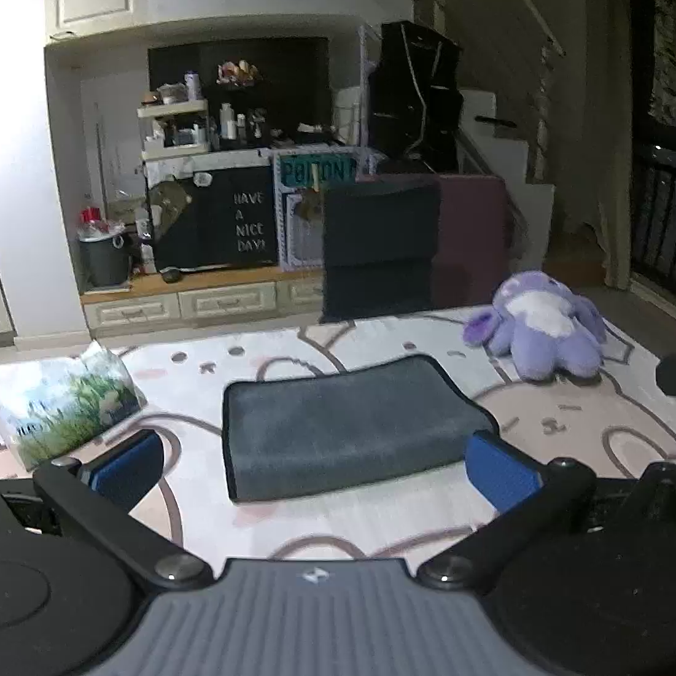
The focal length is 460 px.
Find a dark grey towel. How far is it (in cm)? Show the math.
Location: (296, 437)
Edge pixels: (223, 446), (480, 407)
Size in the image = sqrt((480 - 223)^2 + (446 - 407)^2) = 260 px
Real size: about 30.3 cm
Depth = focal length * real size / size in the image = 460 * 30.3 / 260 = 53.6 cm
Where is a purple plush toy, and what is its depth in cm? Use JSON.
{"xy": [538, 320], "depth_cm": 62.2}
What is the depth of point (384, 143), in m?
2.011
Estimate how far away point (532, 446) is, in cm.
48.9
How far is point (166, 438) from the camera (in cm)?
52.2
